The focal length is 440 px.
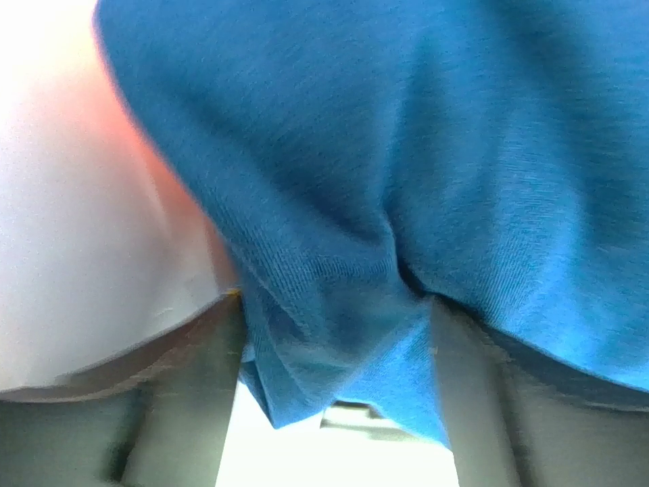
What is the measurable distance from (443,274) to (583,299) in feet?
0.139

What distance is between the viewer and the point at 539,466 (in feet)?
0.216

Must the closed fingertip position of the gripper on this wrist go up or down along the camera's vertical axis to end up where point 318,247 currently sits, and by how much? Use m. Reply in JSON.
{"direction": "up", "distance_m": 0.019}

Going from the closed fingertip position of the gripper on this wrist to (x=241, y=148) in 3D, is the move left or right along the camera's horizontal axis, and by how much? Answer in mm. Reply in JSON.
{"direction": "left", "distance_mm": 26}

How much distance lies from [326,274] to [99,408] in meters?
0.069

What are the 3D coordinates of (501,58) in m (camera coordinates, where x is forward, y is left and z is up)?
(0.099, -0.041, 0.042)

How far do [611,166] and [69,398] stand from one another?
0.390 feet

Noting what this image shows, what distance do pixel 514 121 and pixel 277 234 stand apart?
0.064 metres

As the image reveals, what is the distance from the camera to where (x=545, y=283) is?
0.115 metres

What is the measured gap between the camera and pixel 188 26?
0.331ft

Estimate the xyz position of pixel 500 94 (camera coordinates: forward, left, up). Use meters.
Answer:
(0.101, -0.041, 0.035)

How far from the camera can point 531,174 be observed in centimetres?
10.6

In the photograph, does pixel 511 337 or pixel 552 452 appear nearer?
pixel 552 452

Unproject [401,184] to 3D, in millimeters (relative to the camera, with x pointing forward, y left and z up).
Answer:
(111, -20, 15)

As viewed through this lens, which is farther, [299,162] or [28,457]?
[299,162]

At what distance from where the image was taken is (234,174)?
4.42 inches

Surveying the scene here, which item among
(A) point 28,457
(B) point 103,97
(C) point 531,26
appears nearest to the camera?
(A) point 28,457

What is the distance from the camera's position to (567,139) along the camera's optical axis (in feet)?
0.338

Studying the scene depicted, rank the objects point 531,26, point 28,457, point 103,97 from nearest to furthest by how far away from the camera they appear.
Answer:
point 28,457 → point 531,26 → point 103,97

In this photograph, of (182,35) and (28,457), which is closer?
(28,457)

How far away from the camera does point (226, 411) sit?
0.118 metres

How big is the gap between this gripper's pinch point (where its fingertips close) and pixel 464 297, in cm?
4.6

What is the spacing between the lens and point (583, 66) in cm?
9.5

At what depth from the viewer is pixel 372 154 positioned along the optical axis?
10.7 cm

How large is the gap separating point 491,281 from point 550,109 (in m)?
0.044

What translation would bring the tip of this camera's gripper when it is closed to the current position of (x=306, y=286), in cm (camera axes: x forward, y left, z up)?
(-2.9, 1.0, 0.9)
